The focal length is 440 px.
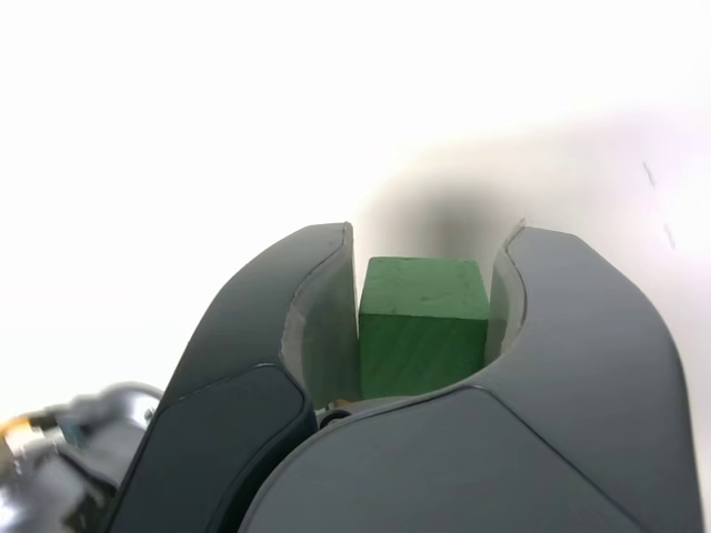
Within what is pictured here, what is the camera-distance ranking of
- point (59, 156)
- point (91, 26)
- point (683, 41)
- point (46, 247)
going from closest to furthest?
point (683, 41) → point (91, 26) → point (59, 156) → point (46, 247)

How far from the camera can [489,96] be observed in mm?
267

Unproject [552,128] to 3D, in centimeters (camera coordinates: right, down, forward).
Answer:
(12.6, -8.7, 27.0)

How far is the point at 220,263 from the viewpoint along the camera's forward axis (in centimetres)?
33.5

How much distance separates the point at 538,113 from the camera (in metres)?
0.268

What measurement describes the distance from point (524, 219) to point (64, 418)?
41.7 cm

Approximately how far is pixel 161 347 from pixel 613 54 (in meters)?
0.391

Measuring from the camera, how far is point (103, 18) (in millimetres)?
276

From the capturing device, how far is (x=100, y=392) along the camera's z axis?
399mm

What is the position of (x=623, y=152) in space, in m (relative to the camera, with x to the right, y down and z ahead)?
(0.171, -0.072, 0.271)

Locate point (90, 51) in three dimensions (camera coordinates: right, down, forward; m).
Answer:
(-0.174, -0.143, 0.285)

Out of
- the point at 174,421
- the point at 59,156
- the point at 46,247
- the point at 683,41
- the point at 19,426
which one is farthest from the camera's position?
the point at 19,426

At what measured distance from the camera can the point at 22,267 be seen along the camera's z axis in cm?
35.8

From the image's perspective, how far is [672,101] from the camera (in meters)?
0.257

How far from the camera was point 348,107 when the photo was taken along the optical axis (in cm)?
28.0

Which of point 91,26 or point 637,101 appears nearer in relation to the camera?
point 637,101

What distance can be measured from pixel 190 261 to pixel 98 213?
7.8 cm

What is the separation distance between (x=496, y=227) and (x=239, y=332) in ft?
0.827

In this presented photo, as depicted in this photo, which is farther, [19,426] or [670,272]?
[19,426]

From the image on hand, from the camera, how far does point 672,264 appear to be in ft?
0.968

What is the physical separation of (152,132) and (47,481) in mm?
275

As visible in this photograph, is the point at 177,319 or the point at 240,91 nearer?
the point at 240,91

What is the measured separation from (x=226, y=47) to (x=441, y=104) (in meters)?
0.142
